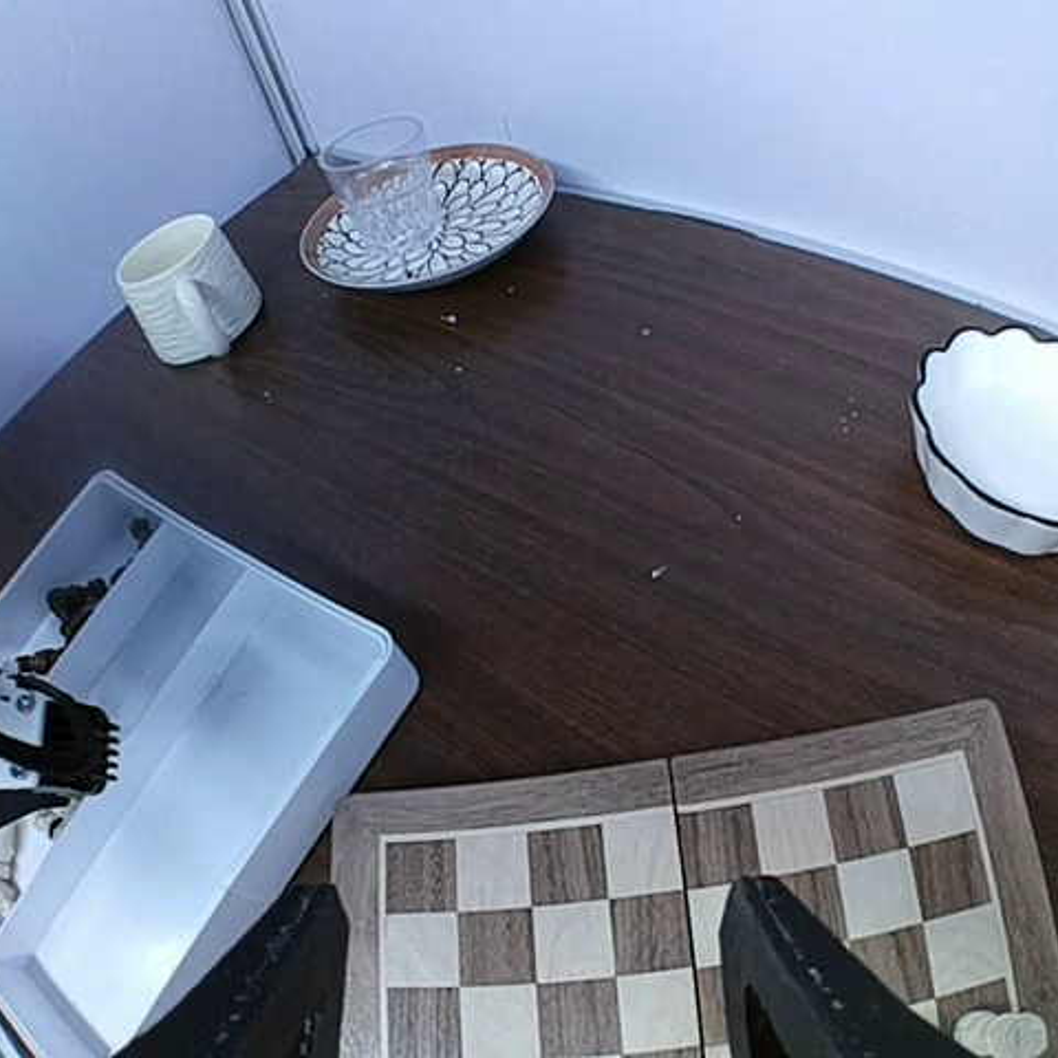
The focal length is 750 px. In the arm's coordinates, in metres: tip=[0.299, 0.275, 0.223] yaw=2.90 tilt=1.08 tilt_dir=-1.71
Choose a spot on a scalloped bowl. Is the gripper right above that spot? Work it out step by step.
Scalloped bowl: pixel (1032, 446)
Going straight down, the gripper lands at: (633, 978)
Gap right in the picture: about 0.249 m
Gap up in the picture: about 0.231 m
Picture right, in the arm's axes = (cos(yaw), sin(yaw)) = (cos(2.90), sin(2.90)) = (-0.971, 0.239)
Picture up, in the arm's axes = (-sin(yaw), cos(yaw)) = (-0.239, -0.971)
Move = gap right * picture right + gap up * picture up = 0.249 * (-0.971, 0.239) + 0.231 * (-0.239, -0.971) = (-0.297, -0.165) m
Goal = tip + move = (0.299, 0.275) + (-0.297, -0.165) = (0.002, 0.110) m
Length of the move = sqrt((-0.297)^2 + (-0.165)^2) = 0.340 m
Lined up (within 0.02 m)? 0.340 >= 0.02, so no
